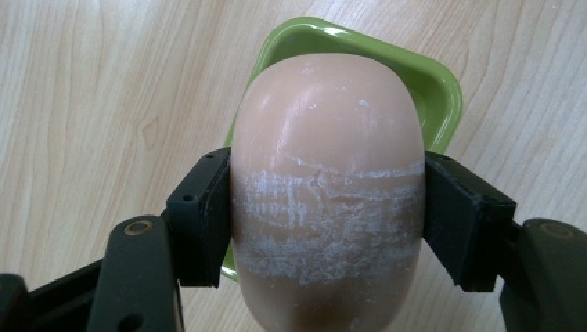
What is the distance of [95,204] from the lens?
0.200 meters

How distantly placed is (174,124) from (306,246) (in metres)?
0.144

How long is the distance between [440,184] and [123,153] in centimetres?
18.8

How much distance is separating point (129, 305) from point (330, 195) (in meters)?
0.043

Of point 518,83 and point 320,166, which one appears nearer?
point 320,166

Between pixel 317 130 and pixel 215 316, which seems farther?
pixel 215 316

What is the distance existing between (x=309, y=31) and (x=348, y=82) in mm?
72

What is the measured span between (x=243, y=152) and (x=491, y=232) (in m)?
0.060

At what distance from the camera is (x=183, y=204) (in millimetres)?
66

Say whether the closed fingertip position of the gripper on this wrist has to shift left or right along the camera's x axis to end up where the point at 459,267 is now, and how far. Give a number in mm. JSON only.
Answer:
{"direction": "right", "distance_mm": 30}

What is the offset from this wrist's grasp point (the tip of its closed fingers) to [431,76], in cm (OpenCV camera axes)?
(4.8, -4.5, 1.2)

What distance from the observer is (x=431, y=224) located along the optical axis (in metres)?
0.082

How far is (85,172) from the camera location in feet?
0.656

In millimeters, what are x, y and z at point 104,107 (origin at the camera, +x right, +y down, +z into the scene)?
(-123, -38, 194)

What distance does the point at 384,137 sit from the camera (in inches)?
2.76

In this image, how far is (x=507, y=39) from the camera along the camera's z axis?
0.487ft

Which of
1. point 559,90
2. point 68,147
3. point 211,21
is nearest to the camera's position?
point 559,90

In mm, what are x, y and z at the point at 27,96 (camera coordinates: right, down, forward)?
(-183, -48, 205)

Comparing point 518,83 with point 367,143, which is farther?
point 518,83

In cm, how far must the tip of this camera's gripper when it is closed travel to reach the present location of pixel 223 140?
8.7

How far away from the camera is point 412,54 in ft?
0.414

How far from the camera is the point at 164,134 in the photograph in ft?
0.614

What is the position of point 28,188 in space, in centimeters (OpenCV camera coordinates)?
(-18.7, 1.6, 21.0)

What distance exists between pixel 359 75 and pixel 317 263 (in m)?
0.047

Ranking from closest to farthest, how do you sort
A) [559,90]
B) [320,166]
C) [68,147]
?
[320,166] < [559,90] < [68,147]

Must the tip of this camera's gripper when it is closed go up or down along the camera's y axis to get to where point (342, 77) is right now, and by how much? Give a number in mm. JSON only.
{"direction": "up", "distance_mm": 29}

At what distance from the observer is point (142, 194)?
0.192 meters
